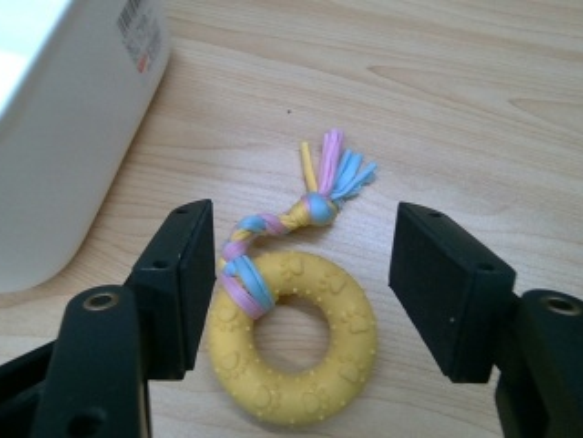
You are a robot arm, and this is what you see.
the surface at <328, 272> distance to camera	6.4 in.
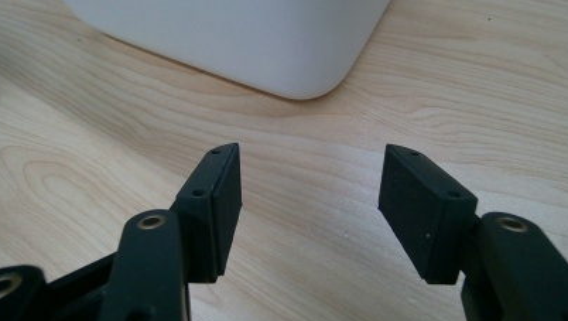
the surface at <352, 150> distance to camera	7.3 in.
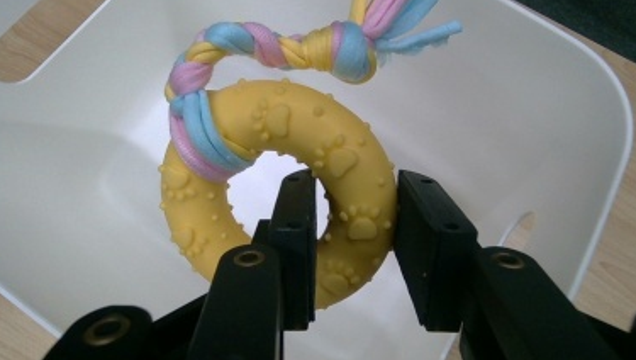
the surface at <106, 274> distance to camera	7.6 in.
